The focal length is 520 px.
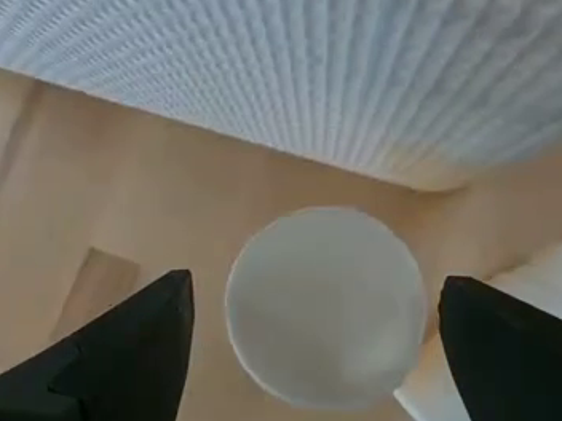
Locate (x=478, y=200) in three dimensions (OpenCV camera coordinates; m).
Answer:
(0.069, -0.004, 0.182)

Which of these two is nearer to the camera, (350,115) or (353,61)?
(353,61)

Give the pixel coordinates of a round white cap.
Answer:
(324, 306)

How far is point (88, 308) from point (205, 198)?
0.06 meters

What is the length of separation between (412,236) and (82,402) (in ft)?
0.47

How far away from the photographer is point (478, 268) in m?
0.18

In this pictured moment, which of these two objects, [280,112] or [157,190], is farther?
[157,190]

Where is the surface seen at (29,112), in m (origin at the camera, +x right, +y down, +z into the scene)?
(-0.101, -0.040, 0.205)

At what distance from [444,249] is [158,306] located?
12.2 centimetres

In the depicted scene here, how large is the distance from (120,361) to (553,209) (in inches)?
6.34

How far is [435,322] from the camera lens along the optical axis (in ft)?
0.57

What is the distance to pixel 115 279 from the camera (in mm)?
188

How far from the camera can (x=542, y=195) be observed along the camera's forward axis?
0.590 ft

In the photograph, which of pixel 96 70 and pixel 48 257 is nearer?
pixel 96 70

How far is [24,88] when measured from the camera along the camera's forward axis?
0.21 m

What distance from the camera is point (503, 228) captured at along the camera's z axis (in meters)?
0.18

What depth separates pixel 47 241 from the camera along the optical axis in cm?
19.4

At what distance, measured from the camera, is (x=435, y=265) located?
0.587ft
